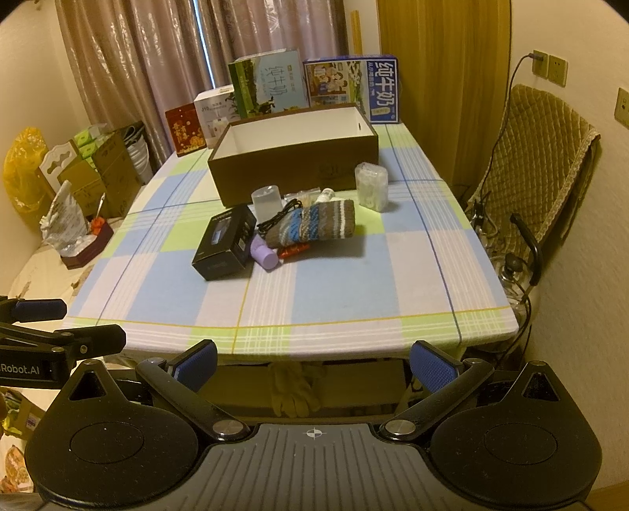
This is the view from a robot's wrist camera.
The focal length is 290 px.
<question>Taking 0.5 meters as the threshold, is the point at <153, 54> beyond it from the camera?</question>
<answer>Yep</answer>
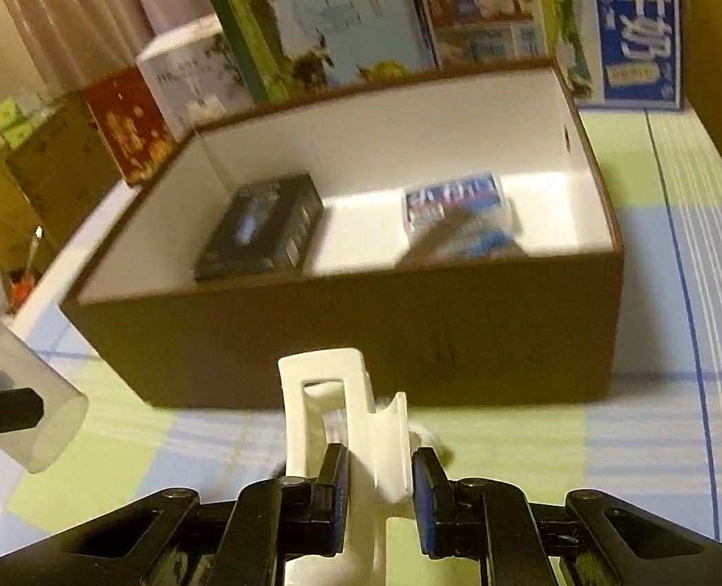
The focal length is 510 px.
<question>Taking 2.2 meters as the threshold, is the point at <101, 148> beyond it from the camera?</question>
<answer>Nope</answer>
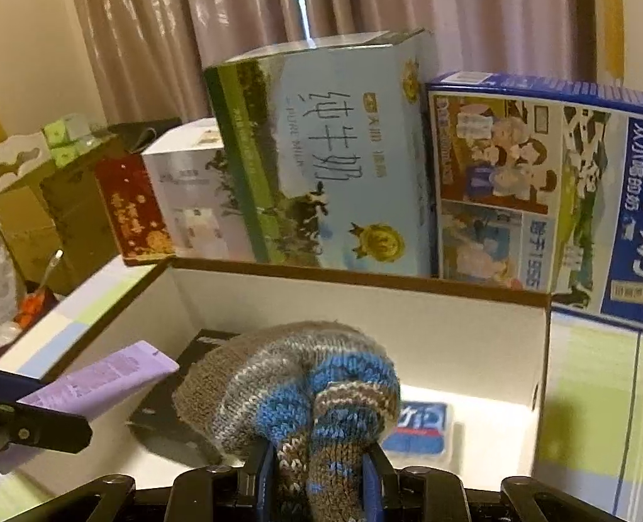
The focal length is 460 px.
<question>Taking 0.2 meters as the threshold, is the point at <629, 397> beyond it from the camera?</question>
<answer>Yep</answer>
